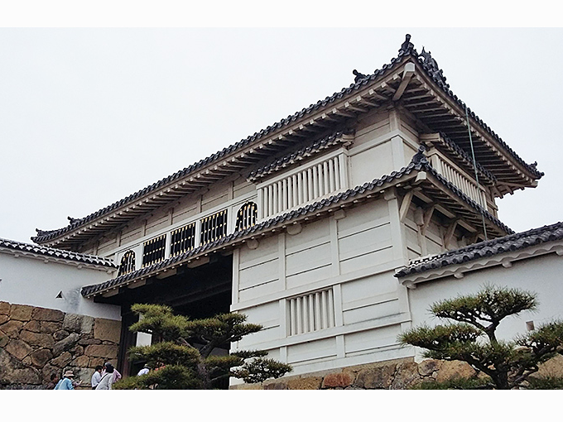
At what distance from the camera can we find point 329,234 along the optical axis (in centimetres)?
1167

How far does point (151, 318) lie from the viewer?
926 cm

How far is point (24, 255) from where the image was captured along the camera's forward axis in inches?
598

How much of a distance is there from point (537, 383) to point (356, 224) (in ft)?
17.1

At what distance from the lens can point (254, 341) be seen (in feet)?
39.4

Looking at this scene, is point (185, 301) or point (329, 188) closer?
point (329, 188)

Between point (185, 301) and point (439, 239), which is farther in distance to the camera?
point (185, 301)

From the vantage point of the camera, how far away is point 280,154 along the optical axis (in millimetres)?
14151

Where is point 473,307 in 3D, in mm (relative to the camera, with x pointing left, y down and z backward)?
(-2328, 1167, -6981)

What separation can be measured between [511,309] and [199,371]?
199 inches

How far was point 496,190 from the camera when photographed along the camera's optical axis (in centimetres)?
1579

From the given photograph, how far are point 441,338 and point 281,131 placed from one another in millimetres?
7489

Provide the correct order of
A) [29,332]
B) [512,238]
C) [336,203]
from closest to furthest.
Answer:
[512,238] → [336,203] → [29,332]

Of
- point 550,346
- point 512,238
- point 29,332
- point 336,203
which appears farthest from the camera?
point 29,332

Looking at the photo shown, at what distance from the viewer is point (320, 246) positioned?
1173cm

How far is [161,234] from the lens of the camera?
1656 cm

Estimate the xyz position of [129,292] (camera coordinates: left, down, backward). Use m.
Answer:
(4.23, 2.27, -16.00)

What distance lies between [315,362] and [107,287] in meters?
7.05

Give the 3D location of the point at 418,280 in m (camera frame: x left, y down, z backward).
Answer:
(-2.33, 1.18, -9.82)

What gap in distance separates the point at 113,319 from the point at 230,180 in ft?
17.8

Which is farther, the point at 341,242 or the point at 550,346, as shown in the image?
the point at 341,242

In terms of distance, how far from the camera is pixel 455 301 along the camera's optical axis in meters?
7.09

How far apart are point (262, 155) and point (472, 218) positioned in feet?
17.2
